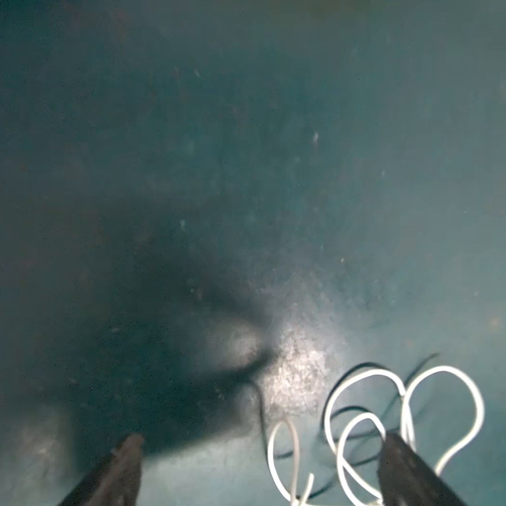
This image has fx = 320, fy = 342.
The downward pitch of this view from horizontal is 73 degrees.
